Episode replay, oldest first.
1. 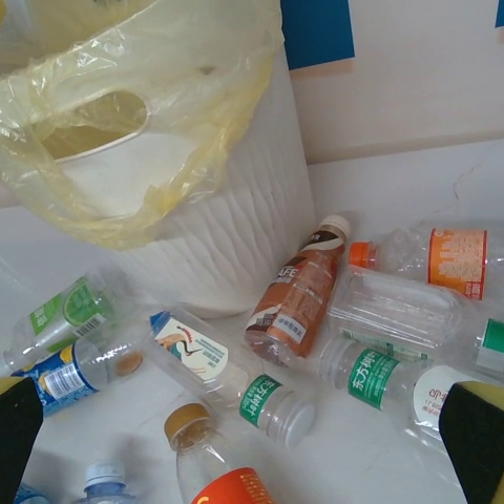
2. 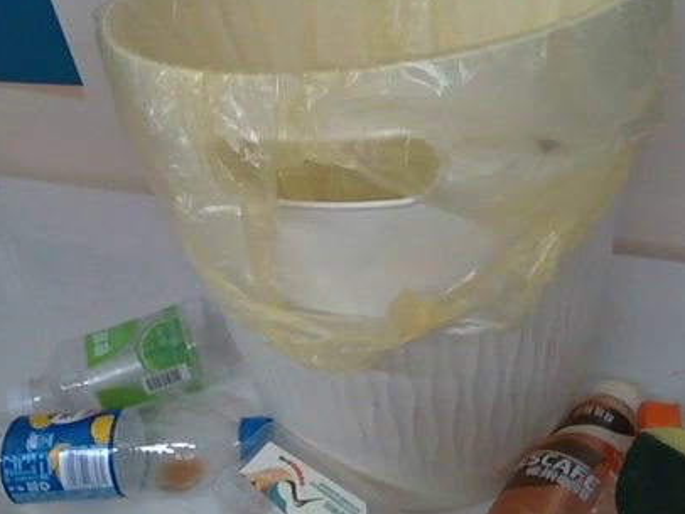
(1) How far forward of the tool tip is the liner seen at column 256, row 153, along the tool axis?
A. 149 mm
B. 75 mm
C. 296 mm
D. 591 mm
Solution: A. 149 mm
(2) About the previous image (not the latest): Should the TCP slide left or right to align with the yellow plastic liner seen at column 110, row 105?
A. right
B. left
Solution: B. left
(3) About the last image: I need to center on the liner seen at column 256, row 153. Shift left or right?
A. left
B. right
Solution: A. left
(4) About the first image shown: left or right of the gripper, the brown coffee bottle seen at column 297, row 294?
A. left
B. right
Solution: B. right
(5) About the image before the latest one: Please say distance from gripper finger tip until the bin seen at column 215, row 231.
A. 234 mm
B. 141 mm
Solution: A. 234 mm
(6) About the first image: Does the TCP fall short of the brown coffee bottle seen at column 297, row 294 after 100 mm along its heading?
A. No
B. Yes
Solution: B. Yes
